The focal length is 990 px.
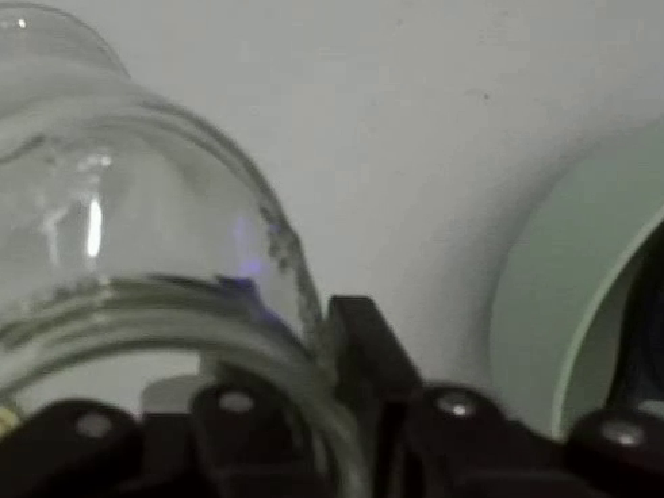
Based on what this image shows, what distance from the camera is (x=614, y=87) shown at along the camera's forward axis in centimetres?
33.6

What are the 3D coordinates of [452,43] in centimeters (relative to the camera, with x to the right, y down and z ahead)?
(3.4, -6.0, 30.5)

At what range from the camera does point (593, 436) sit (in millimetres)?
131

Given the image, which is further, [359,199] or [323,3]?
[359,199]

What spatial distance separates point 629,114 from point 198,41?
148mm

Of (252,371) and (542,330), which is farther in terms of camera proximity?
(542,330)

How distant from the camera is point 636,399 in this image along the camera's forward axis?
0.33 meters

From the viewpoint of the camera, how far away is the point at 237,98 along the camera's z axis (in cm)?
28.1

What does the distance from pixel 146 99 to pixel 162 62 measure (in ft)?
0.04

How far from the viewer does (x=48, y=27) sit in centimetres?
24.9

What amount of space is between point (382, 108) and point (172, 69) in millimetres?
67

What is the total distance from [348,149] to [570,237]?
6.6cm

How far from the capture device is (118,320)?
0.478ft

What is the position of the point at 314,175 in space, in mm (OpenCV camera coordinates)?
(-6, -22, 301)

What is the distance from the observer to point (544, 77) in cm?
32.4

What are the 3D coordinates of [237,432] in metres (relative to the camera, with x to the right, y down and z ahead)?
(-0.011, 0.022, 0.120)

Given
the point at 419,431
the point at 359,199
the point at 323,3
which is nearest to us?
the point at 419,431

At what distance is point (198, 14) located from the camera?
0.876ft

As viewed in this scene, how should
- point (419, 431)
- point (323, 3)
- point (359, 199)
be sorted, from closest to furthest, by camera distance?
point (419, 431) → point (323, 3) → point (359, 199)

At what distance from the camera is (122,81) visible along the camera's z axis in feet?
0.84

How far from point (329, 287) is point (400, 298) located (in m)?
0.03

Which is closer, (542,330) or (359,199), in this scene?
(542,330)

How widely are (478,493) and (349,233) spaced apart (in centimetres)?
20.4
